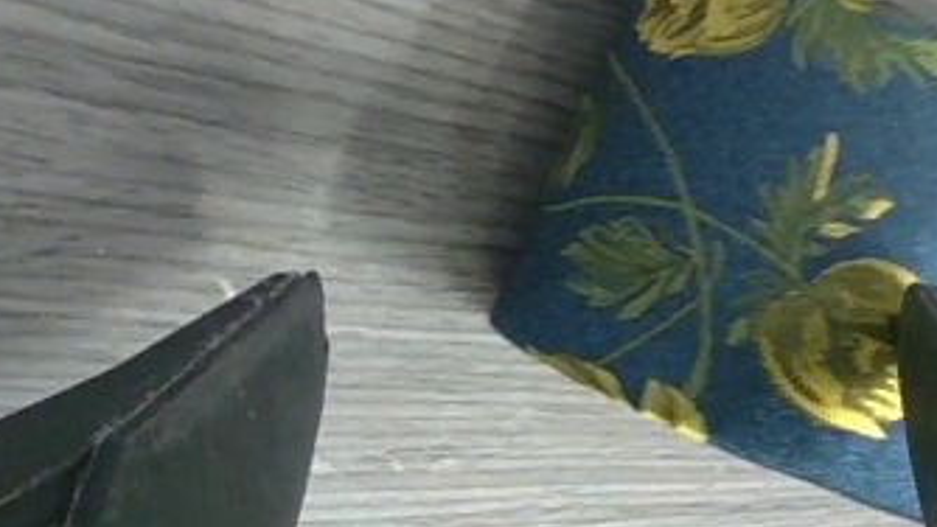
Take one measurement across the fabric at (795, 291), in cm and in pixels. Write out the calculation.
Actual size ≈ 6.1 cm
Edge pixels: (719, 446), (928, 27)
Apparent size = √((928 − 719)² + (446 − 27)²) = 468 px
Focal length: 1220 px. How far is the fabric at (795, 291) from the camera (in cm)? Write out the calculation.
Depth = focal length × actual size ÷ apparent size = 1220 × 6.1 ÷ 468 = 15.9 cm
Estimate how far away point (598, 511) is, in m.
0.223
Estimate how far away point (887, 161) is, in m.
0.157
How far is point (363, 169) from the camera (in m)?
0.172
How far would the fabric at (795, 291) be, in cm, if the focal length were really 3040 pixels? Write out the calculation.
Depth = focal length × actual size ÷ apparent size = 3040 × 6.1 ÷ 468 = 39.6 cm
